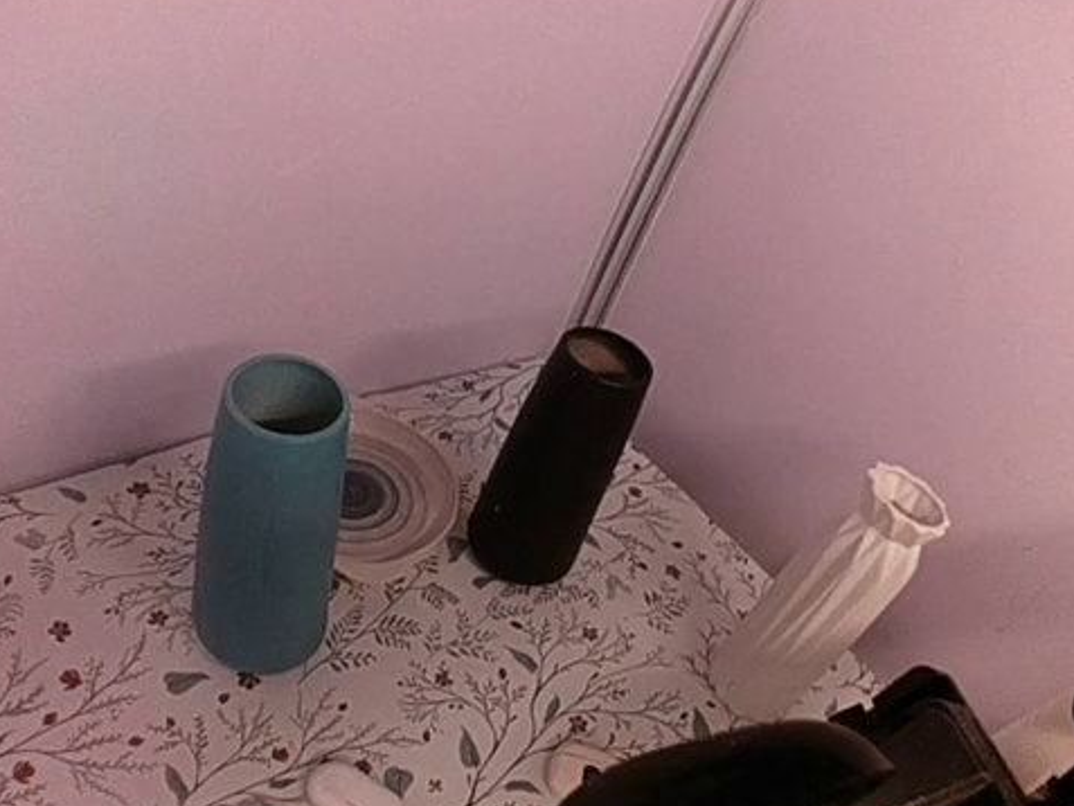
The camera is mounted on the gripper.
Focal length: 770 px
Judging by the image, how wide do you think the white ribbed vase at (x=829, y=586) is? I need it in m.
0.08 m
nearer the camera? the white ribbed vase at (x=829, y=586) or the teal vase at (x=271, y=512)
the teal vase
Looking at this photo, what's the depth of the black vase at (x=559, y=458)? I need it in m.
0.55 m
